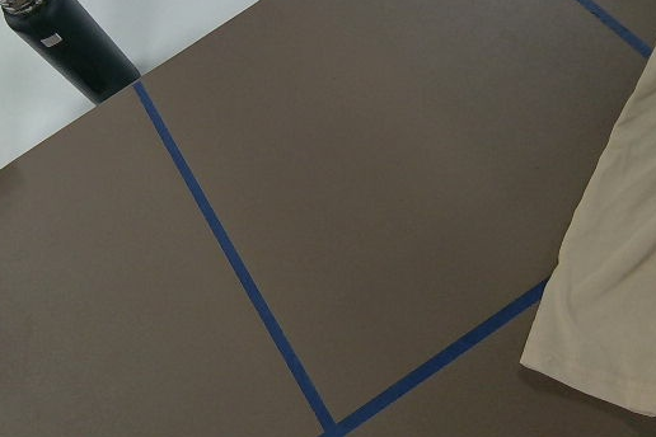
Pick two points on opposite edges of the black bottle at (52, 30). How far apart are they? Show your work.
Real size: about 6.6 cm
Edge pixels: (35, 48), (79, 4)
Size in the image = sqrt((79 - 35)^2 + (48 - 4)^2) = 62 px
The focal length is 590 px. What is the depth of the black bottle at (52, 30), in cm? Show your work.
Distance = focal length * real size / size in the image = 590 * 6.6 / 62 = 62.8 cm
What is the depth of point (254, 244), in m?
0.53
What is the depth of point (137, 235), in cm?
55.7
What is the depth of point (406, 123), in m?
0.54
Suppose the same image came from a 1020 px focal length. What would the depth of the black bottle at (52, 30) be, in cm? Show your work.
Distance = focal length * real size / size in the image = 1020 * 6.6 / 62 = 108.6 cm
